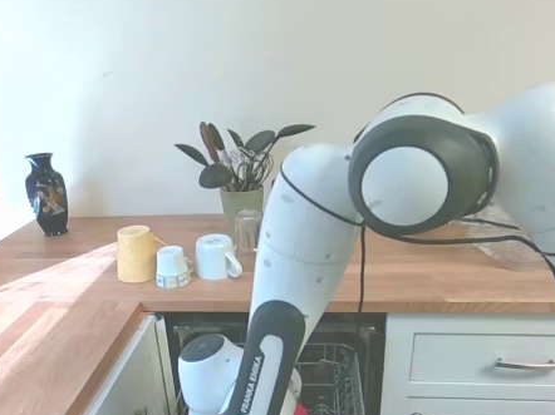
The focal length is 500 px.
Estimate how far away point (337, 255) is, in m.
0.58
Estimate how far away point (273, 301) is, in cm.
59.3
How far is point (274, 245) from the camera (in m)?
0.60
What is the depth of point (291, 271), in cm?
58.6
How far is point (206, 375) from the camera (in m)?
0.70
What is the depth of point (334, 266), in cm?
58.9
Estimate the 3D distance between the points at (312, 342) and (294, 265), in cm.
9.4
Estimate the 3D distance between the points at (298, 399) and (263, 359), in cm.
6.9
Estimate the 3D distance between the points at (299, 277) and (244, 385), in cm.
19.4
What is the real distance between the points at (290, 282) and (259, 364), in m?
0.11
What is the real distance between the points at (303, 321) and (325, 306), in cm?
3.5
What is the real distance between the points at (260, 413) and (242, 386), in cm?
7.3
